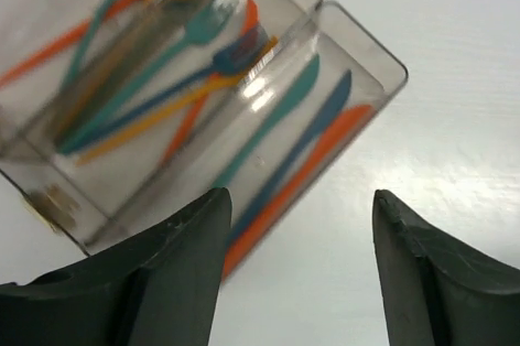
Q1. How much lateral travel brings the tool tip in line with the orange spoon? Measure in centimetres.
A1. Roughly 20 cm left.

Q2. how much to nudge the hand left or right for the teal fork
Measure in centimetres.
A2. My estimate is 9 cm left.

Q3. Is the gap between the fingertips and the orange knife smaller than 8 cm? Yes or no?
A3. No

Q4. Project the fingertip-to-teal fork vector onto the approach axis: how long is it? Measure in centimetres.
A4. I'd say 21 cm.

